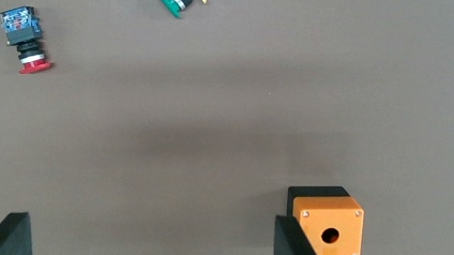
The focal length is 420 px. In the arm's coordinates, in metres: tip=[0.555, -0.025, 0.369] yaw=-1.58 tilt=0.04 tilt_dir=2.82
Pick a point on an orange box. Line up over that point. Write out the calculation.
Orange box: at (332, 221)
Spot straight below the gripper: (175, 76)
Error right in the image ≈ 0.190 m
Error up in the image ≈ -0.173 m
Image right, in the arm's axes = (cos(yaw), sin(yaw)) = (cos(-1.58), sin(-1.58)) = (-0.009, -1.000)
Image up, in the arm's axes = (-sin(yaw), cos(yaw)) = (1.000, -0.009)
Move = error right × image right + error up × image up = 0.190 × (-0.009, -1.000) + (-0.173) × (1.000, -0.009) = (-0.175, -0.188) m
Target = tip + move = (0.555, -0.025) + (-0.175, -0.188) = (0.380, -0.213) m
Length of the move = √((-0.175)² + (-0.188)²) = 0.257 m
Already lined up (within 0.02 m)? 0.257 ≥ 0.02, so no
